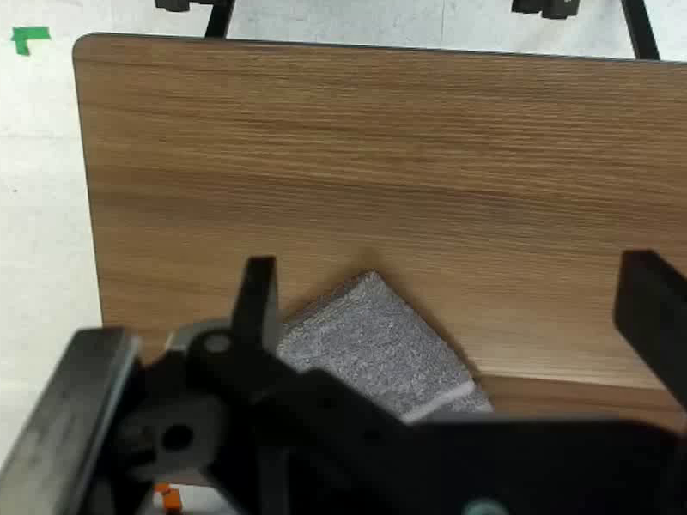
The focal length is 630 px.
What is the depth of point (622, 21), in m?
1.078
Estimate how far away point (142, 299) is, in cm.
57.0
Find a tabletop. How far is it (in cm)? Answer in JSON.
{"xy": [482, 155], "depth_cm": 49.0}
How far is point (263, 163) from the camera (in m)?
0.506
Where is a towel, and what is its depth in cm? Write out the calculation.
Position in the image: (379, 344)
Edges: (303, 303), (481, 389)
Size in pixels = sqrt((481 - 303)**2 + (389 - 303)**2) = 198 px
Actual size ~ 17.7 cm
Depth = focal length * actual size / size in pixels = 630 * 17.7 / 198 = 56.3 cm
